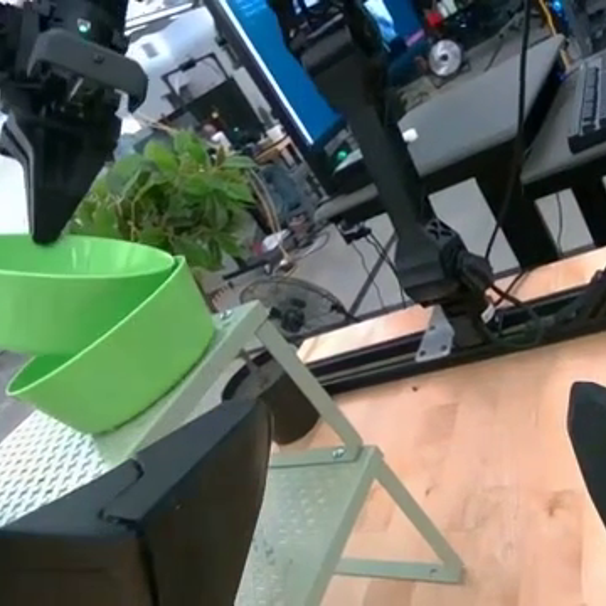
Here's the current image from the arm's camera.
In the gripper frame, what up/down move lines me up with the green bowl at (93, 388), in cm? Down: 7.9 cm.
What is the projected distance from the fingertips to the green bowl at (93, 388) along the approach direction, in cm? 15.2 cm.
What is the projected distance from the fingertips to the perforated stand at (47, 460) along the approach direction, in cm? 15.6 cm.
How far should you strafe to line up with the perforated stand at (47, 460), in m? Left: 0.186 m.
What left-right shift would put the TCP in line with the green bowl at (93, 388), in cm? Left: 15.1 cm.
